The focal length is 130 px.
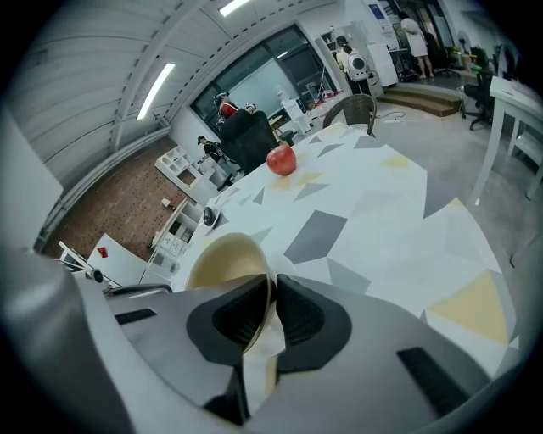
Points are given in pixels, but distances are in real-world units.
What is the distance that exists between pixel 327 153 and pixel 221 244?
12.37 inches

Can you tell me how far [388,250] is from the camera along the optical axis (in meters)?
0.108

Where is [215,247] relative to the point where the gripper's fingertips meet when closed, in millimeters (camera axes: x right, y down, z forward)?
(-62, -11, 36)

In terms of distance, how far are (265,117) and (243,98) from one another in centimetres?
285.9

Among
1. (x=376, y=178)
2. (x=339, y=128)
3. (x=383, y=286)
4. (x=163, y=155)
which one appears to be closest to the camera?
(x=383, y=286)

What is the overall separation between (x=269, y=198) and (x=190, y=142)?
4422 mm

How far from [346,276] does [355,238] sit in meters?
0.048

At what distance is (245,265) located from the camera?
0.454ft

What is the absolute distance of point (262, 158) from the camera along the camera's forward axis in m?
1.144

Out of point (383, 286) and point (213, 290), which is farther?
point (383, 286)

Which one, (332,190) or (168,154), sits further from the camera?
(168,154)

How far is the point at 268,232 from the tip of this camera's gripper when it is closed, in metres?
0.137

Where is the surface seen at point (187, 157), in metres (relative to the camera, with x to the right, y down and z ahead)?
(-2.604, -1.655, 3.288)

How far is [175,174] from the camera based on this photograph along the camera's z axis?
2.761m

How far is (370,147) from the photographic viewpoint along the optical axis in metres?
0.215

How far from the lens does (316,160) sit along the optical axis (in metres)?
0.303

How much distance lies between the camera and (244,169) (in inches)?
47.26

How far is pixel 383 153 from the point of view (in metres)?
0.183

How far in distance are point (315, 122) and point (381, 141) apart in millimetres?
3234

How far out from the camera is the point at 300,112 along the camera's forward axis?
248.4cm

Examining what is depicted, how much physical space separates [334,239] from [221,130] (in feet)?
4.235

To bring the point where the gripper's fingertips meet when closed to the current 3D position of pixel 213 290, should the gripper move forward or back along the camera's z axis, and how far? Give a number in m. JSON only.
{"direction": "back", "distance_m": 0.036}

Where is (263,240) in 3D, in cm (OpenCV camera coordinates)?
(-1.9, 5.3, 23.8)

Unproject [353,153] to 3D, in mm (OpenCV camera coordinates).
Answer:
(172, -128, 238)

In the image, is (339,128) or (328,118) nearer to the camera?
(339,128)

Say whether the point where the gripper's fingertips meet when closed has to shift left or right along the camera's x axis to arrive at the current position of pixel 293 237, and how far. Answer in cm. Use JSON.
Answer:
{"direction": "right", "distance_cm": 3.9}

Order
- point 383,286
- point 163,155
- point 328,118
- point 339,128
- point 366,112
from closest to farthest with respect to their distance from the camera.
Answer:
1. point 383,286
2. point 339,128
3. point 366,112
4. point 328,118
5. point 163,155
